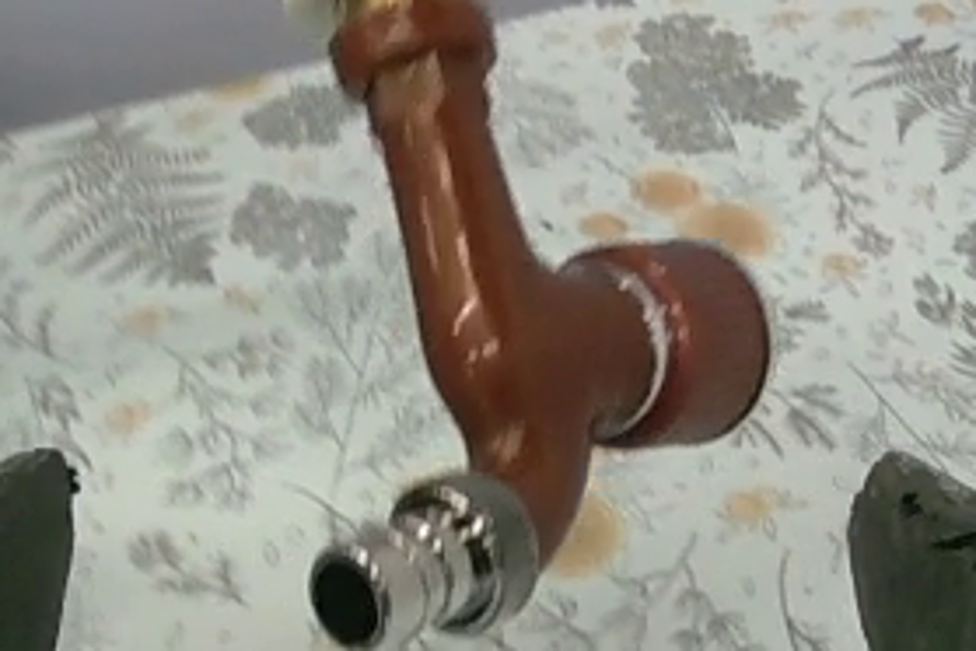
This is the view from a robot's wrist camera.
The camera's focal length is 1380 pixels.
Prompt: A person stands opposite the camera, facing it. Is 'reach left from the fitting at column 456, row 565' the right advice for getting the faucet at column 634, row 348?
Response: yes

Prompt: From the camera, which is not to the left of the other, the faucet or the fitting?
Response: the faucet

